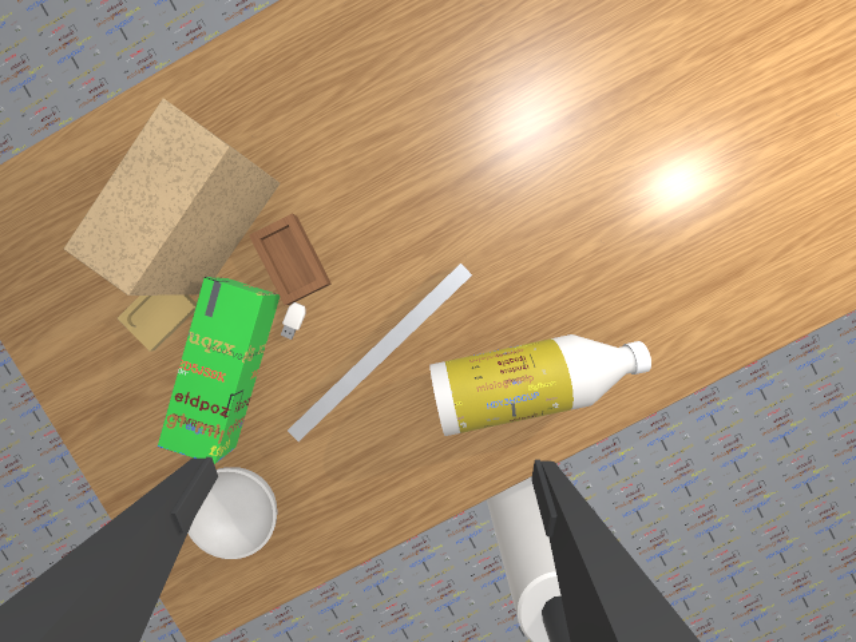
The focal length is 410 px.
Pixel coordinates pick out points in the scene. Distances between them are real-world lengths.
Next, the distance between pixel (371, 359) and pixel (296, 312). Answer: approx. 92mm
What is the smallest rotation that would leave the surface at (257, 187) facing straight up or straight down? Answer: approx. 90 deg
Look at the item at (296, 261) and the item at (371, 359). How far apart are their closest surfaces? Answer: approx. 77mm
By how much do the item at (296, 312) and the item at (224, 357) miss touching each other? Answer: approx. 11mm
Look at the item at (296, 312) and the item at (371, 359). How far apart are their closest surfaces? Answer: approx. 65mm
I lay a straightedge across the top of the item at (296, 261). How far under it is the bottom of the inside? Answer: approx. 8mm
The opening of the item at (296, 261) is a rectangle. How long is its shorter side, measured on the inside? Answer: approx. 32mm
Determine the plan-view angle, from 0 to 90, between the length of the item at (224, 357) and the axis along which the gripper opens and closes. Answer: approx. 72 deg
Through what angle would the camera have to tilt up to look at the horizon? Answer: approx. 86 deg
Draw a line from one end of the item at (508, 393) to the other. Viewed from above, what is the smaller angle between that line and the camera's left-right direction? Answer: approx. 12 deg
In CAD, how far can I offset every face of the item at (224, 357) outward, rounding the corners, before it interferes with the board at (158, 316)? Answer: approx. 20mm
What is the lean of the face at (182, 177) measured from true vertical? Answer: approx. 90 deg
